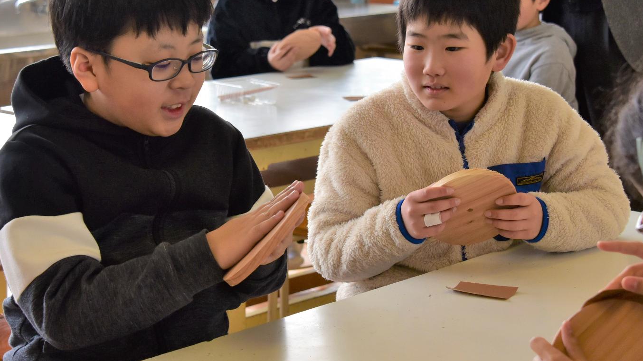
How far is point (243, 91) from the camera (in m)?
3.166
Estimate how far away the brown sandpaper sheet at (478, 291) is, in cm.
143.1
